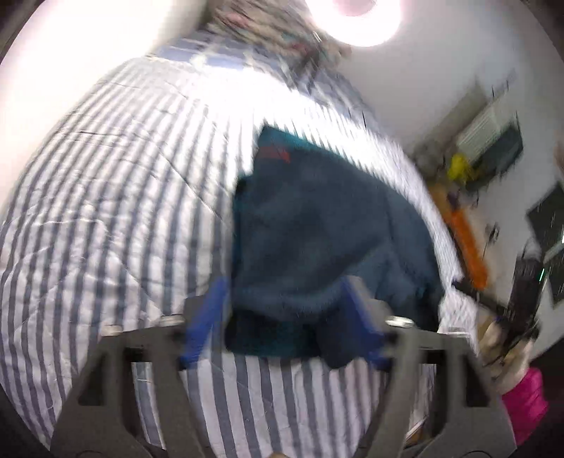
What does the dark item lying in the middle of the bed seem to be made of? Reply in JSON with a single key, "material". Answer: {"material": "fabric"}
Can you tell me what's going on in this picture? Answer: A gripper with blurry dark fingers is held over a bed, where a piece of dark cloth lies folded, with a cluttered area and part of a person's hand off to the right.
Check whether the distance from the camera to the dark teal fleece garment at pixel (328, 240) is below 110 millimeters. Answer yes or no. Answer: no
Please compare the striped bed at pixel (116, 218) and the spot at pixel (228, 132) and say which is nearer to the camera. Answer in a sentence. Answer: The striped bed at pixel (116, 218) sits closer.
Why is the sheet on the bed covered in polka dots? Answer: The sheet doesn't have polka dots; it has stripes.
